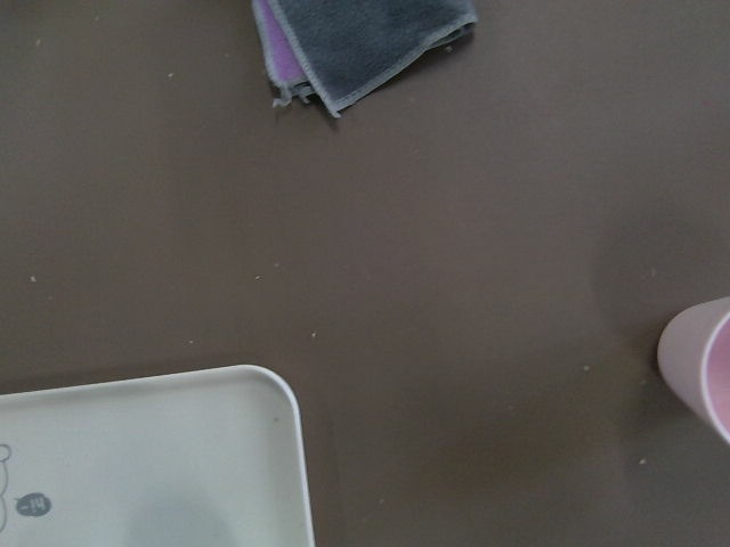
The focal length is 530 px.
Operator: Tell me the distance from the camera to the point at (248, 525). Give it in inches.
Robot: about 13.3 inches
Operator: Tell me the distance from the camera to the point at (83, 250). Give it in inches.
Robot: about 14.4 inches
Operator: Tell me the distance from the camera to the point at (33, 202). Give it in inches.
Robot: about 14.8 inches
